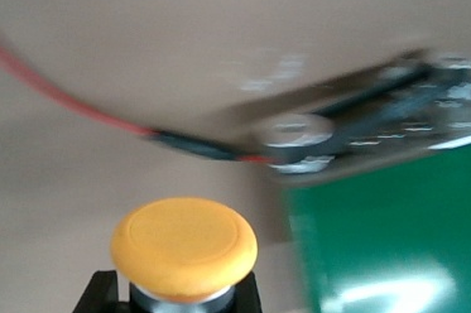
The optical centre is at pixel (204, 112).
pos of the yellow-capped button relative to cam, x right, y down, z forward, in centimeters
Answer:
(-0.6, 3.5, 12.4)
